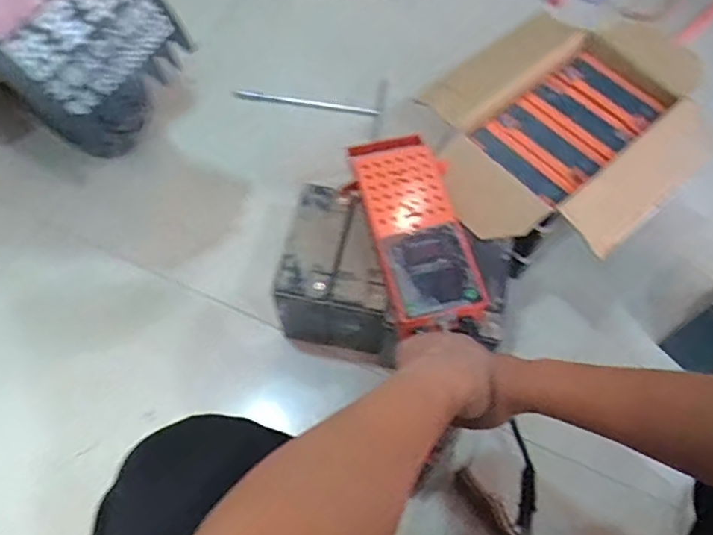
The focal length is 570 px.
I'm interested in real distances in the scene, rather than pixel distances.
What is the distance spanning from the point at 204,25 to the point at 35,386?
91.3cm

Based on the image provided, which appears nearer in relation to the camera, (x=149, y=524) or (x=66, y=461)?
(x=149, y=524)

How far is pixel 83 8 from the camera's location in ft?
2.120

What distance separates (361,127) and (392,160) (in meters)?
0.344

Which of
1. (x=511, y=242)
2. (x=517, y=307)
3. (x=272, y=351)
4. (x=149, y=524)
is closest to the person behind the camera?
(x=149, y=524)

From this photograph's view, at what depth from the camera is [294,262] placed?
0.760 m

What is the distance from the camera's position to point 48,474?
0.828 m

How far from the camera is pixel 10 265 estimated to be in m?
0.920

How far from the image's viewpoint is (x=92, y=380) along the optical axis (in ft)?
2.895

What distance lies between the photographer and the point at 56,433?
33.53 inches

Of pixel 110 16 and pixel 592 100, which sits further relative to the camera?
pixel 592 100

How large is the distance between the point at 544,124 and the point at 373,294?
0.386 m

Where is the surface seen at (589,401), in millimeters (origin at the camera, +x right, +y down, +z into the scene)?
(179, 103, 426)

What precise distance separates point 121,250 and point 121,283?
65mm

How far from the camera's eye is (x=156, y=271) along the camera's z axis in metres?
0.975

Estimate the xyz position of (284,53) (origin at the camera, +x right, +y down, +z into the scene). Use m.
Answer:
(-0.165, -0.492, 1.323)

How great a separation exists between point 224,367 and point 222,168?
48.4 centimetres

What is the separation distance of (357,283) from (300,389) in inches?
8.14

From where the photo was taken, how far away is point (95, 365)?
0.890 meters

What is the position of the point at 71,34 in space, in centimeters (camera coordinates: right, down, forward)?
(-31.5, -25.7, 64.5)

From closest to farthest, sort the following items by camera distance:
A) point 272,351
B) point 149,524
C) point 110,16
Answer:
1. point 149,524
2. point 110,16
3. point 272,351

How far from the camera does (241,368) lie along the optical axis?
2.797 ft

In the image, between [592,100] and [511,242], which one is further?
[592,100]
